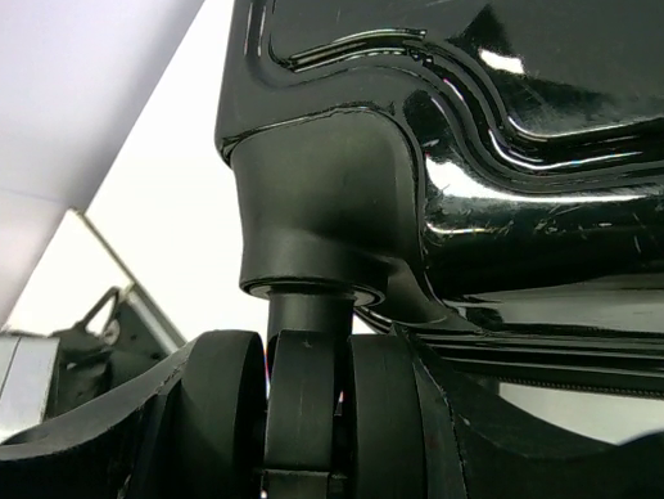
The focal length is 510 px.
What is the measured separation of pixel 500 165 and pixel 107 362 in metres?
0.378

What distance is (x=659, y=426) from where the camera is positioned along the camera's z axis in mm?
261

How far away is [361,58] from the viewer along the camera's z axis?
13.2 cm

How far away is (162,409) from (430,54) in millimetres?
98

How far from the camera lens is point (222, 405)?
0.088 m

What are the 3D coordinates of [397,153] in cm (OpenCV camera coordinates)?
(1.6, -2.3, 12.5)

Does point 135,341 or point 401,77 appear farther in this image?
point 135,341

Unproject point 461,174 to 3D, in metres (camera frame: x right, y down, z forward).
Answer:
(0.030, -0.017, 0.118)

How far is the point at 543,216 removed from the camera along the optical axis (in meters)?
0.110

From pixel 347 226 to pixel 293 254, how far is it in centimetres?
1.5

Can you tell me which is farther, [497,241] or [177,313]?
[177,313]

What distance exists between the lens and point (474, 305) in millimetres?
130

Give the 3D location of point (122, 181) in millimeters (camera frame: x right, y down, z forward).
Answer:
(-251, -80, 605)

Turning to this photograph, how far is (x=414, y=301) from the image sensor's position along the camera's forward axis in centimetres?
14.3

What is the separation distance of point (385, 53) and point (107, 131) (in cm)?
58.4

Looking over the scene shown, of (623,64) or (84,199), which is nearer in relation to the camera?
(623,64)

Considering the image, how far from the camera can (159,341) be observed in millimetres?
483

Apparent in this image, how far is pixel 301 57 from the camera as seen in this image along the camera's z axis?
0.140 meters

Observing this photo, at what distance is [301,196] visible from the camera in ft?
0.440

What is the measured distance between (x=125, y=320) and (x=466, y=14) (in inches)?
19.30

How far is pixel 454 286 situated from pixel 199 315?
0.387 metres
